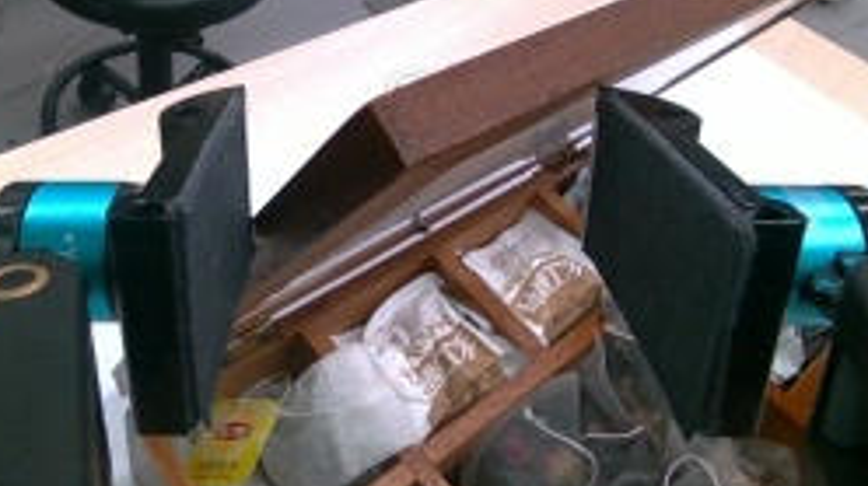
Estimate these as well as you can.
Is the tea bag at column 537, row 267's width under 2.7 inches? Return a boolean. true
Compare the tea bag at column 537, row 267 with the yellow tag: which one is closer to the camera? the yellow tag
